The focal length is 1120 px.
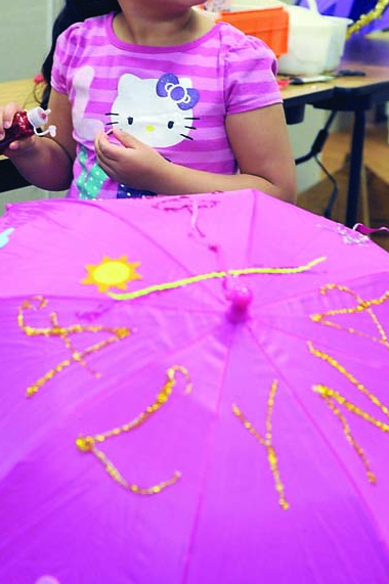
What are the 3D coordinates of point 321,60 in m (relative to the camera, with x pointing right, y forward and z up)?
(0.32, 2.78, 0.58)

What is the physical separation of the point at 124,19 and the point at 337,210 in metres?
2.81

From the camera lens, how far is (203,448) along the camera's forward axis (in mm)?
916

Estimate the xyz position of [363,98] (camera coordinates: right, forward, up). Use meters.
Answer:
(0.42, 2.76, 0.48)

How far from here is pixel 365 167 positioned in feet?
16.5

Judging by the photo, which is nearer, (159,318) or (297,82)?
(159,318)

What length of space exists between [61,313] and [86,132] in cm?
87

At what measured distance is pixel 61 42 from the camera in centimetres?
189

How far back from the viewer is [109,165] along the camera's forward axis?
162cm

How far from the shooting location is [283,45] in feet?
8.84

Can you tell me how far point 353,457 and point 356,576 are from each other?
97 millimetres

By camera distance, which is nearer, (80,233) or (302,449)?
(302,449)

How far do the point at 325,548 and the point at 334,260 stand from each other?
339mm

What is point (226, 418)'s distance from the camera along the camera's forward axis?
930mm

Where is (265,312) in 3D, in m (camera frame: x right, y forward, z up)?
(0.06, 1.02, -0.02)

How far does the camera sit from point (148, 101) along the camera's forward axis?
177 centimetres

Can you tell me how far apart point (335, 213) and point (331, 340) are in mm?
3557

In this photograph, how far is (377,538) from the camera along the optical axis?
3.08ft

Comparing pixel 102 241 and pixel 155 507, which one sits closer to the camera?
pixel 155 507

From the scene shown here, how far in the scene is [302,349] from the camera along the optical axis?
1004 mm

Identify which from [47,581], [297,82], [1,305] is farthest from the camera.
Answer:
[297,82]

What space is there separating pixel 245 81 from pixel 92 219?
2.18ft

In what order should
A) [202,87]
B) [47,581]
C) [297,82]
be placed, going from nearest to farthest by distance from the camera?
[47,581], [202,87], [297,82]
